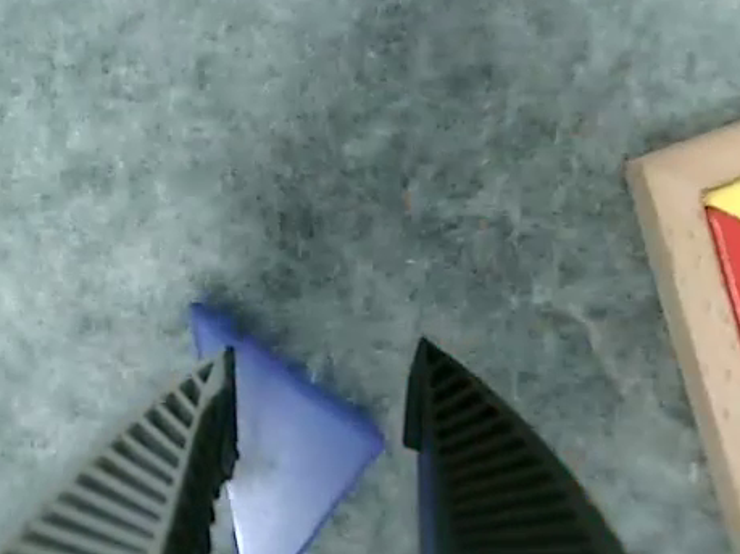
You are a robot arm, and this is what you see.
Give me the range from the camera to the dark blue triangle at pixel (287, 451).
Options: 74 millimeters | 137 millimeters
137 millimeters
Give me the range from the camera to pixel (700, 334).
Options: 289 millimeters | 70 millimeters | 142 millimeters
142 millimeters
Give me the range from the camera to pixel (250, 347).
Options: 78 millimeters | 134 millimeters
134 millimeters
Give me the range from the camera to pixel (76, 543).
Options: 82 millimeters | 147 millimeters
82 millimeters
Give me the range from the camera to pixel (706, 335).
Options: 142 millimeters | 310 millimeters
142 millimeters
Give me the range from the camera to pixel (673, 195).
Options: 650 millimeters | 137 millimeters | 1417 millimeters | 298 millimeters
137 millimeters
